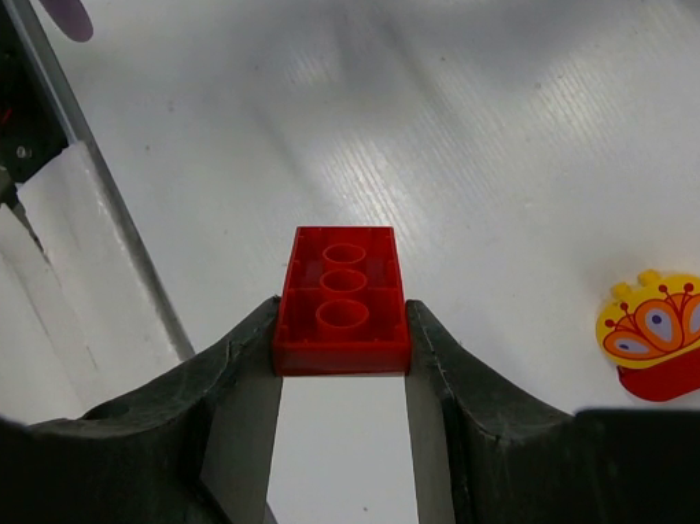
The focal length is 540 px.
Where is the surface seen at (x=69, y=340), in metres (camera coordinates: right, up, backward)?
(-0.258, -0.072, -0.501)

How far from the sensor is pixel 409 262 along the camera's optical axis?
0.361 metres

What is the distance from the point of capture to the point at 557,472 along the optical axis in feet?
0.127

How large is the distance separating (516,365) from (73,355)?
1.295ft

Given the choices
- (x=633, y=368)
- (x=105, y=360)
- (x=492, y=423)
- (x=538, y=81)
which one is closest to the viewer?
(x=492, y=423)

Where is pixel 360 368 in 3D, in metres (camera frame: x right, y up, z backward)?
(0.002, -0.024, -0.123)

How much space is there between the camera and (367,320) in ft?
0.419

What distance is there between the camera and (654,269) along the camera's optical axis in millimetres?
303

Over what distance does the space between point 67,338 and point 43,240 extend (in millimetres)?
92

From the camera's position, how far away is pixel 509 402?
0.079m

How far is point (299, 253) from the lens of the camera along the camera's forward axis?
0.159 metres

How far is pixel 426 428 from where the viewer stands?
0.297 feet

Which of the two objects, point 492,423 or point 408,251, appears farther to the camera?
point 408,251

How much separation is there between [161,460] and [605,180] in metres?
0.311

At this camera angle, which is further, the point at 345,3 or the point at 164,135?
the point at 164,135

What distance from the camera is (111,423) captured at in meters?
0.068

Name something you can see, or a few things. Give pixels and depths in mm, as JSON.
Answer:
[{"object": "red brick", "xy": [342, 295], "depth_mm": 136}]

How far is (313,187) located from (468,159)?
11.2 centimetres
